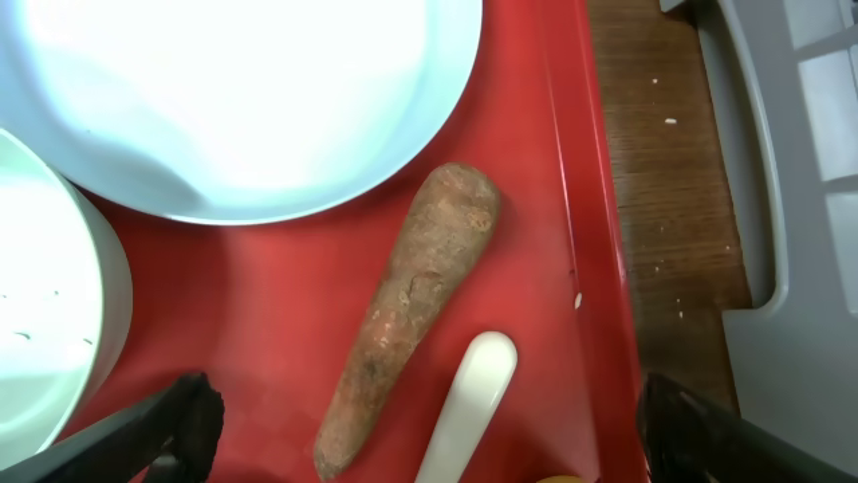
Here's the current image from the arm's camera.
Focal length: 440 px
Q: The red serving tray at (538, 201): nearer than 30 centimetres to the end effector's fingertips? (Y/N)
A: Y
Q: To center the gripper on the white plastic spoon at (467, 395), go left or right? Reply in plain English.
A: Relative to my fingers, the white plastic spoon at (467, 395) is on my right.
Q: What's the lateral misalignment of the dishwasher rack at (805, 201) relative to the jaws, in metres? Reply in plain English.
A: Taken left-right from the claw, the dishwasher rack at (805, 201) is located 0.151 metres right.
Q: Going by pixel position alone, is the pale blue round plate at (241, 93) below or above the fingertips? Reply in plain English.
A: In the picture, the pale blue round plate at (241, 93) is above the fingertips.
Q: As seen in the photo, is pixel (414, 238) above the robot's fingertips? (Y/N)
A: Y.
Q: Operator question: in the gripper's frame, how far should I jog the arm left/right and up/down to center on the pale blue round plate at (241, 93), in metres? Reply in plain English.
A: To line the gripper up with the pale blue round plate at (241, 93) in its own frame, it should move 0.074 metres left and 0.050 metres up.
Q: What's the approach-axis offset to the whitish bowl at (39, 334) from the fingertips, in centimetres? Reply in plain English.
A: The approach-axis offset between the TCP and the whitish bowl at (39, 334) is 5.1 centimetres.
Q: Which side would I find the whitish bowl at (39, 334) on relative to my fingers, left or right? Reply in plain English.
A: To center on the whitish bowl at (39, 334), the arm must translate left.
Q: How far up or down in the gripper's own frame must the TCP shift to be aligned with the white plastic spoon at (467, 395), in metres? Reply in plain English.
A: In gripper coordinates, the vertical correction needed to align with the white plastic spoon at (467, 395) is 0.058 metres down.
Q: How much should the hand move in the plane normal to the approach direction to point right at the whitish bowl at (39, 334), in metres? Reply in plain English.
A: The in-plane displacement from the gripper axis to the whitish bowl at (39, 334) amounts to 0.137 metres left and 0.024 metres down.
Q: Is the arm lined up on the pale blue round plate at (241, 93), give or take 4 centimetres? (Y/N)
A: N
